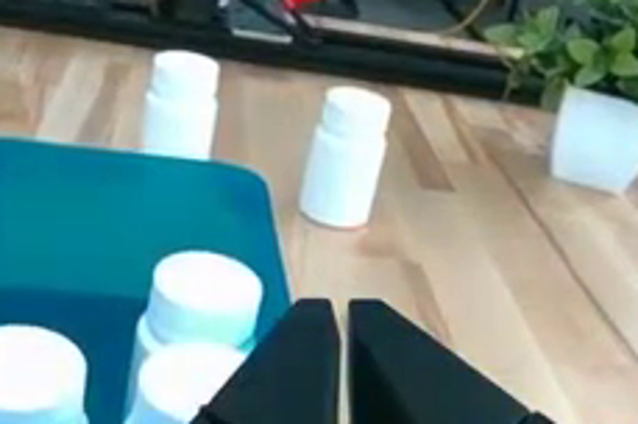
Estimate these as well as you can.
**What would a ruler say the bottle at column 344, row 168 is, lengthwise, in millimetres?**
approximately 74 mm

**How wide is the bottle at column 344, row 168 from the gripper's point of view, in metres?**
approximately 0.04 m

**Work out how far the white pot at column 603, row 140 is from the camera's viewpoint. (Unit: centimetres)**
approximately 59 cm

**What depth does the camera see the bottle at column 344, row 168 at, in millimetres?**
approximately 487 mm

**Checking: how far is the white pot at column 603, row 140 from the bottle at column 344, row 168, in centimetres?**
approximately 21 cm

